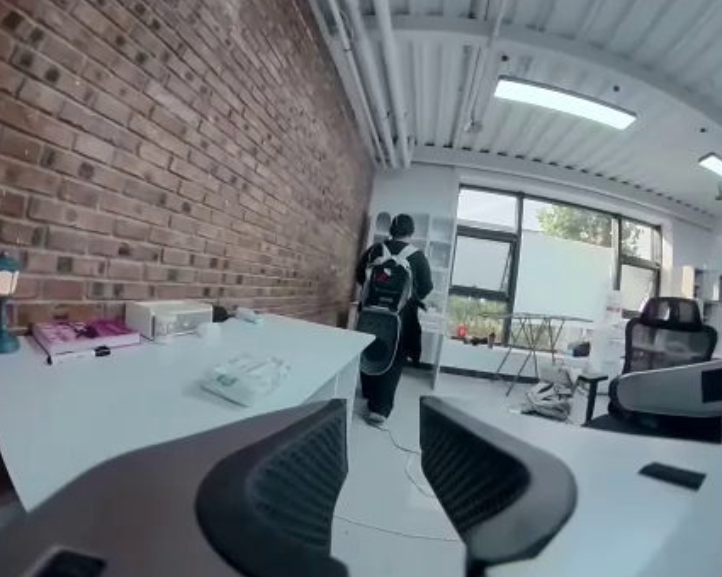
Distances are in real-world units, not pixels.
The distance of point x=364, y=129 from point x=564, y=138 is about 2.3 meters.
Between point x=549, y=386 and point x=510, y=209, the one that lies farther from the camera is point x=510, y=209.
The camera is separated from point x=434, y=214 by 2.9 meters.
